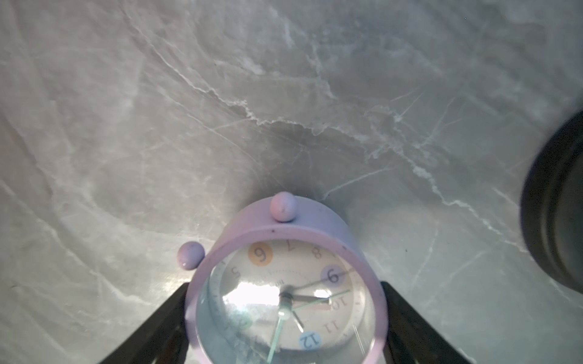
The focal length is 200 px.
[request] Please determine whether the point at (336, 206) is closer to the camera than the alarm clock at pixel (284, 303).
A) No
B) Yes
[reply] A
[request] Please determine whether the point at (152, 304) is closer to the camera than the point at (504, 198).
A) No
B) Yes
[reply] A
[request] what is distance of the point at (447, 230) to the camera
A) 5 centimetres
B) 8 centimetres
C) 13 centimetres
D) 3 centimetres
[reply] C
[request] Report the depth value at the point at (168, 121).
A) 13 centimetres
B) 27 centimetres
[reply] A
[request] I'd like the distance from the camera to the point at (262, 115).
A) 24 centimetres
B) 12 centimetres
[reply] B
